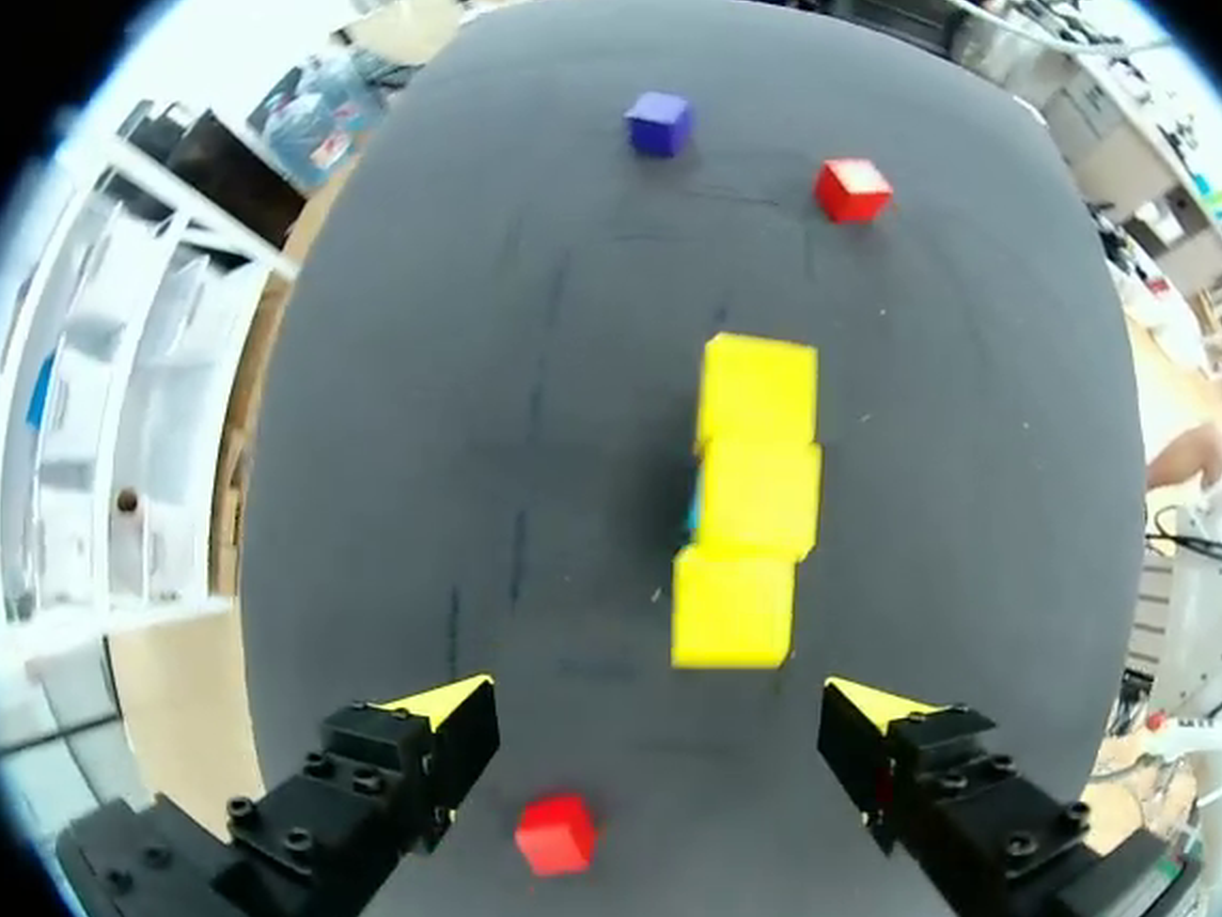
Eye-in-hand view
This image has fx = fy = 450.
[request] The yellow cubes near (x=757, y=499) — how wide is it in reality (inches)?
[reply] 1.3 in.
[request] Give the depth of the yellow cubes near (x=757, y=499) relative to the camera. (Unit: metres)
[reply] 0.117 m.
